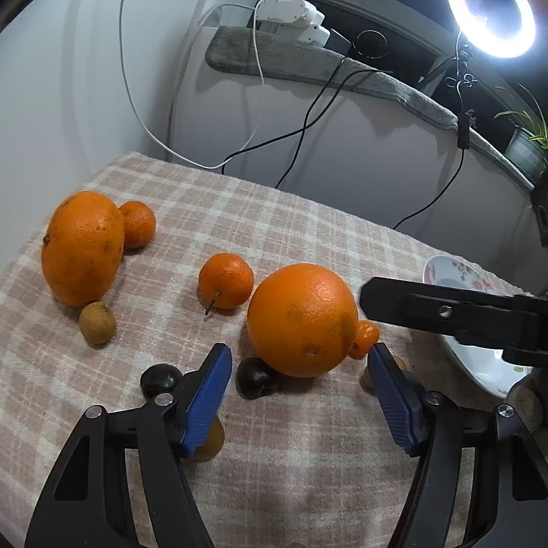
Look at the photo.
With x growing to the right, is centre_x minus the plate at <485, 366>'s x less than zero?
yes
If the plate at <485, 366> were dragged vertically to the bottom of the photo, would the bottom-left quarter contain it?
no
